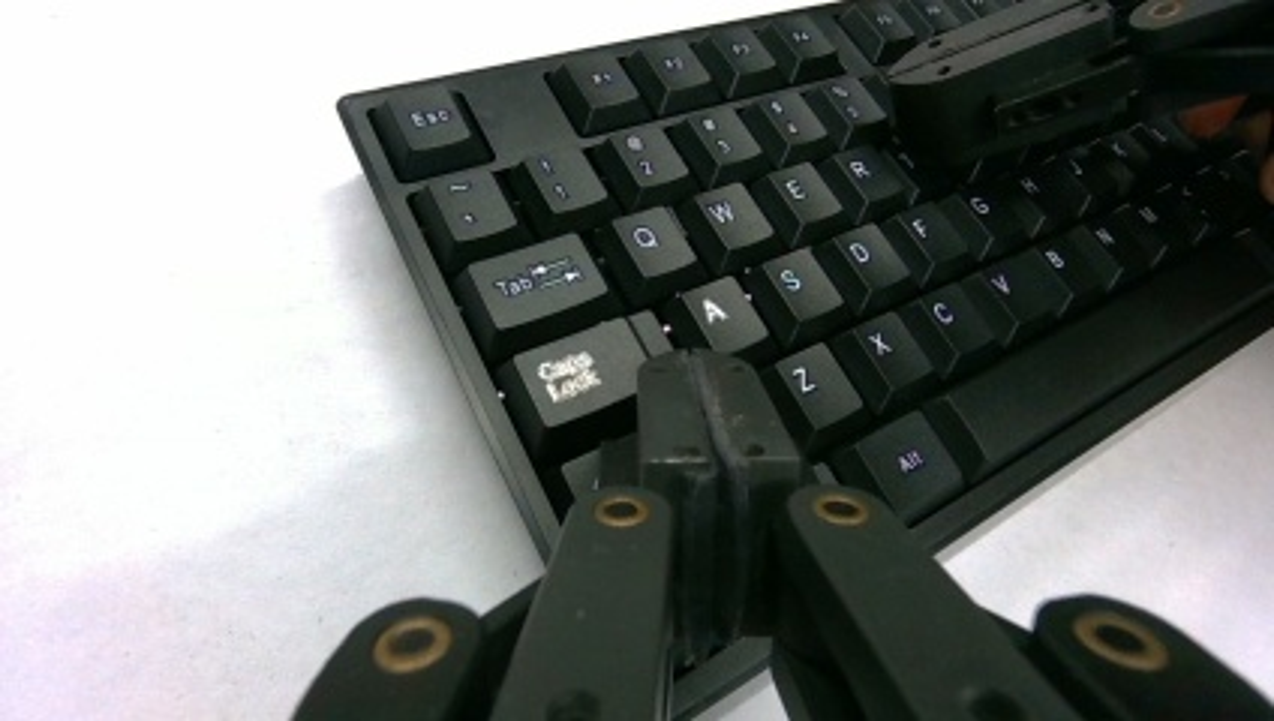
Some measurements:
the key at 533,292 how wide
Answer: 17 millimeters
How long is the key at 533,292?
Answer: 25 millimeters
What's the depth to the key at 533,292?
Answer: 115 millimeters
